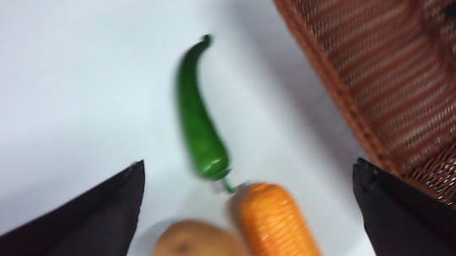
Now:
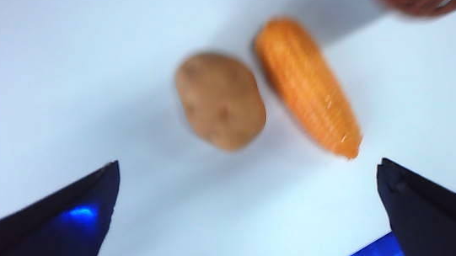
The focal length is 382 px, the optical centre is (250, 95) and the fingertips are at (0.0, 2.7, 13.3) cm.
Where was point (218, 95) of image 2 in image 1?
out of view
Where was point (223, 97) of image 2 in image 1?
out of view
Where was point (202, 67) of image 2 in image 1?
[196, 243]
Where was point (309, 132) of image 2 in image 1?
out of view
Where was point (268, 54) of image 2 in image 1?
[259, 227]
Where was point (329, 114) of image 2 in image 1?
out of view
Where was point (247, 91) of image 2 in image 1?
out of view
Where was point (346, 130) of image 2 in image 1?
out of view
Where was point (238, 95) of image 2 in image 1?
out of view
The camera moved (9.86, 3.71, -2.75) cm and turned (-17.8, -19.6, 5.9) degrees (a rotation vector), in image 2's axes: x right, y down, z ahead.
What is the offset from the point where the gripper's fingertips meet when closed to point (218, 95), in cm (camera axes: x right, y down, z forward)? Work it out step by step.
Same point in image 1: out of view, so can't triangulate
Depth ~ 28.6 cm
Right of the camera = (x - centre x) * depth / focal length = (218 - 250) * 28.6 / 382 = -2.4 cm
Down from the camera = (y - centre y) * depth / focal length = (95 - 95) * 28.6 / 382 = 0.0 cm
From the fingertips = (right, down, depth) - fingertips = (-2.4, 0.0, 28.6) - (0.0, 2.7, 13.3) = (-2.4, -2.7, 15.3) cm
If I closed now, would that point be between the fingertips? no
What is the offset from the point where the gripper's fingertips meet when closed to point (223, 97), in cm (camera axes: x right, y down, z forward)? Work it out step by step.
Same point in image 1: out of view, so can't triangulate
Depth ~ 28.5 cm
Right of the camera = (x - centre x) * depth / focal length = (223 - 250) * 28.5 / 382 = -2.0 cm
Down from the camera = (y - centre y) * depth / focal length = (97 - 95) * 28.5 / 382 = 0.1 cm
From the fingertips = (right, down, depth) - fingertips = (-2.0, 0.1, 28.5) - (0.0, 2.7, 13.3) = (-2.0, -2.6, 15.2) cm
If I closed now, would that point be between the fingertips? no
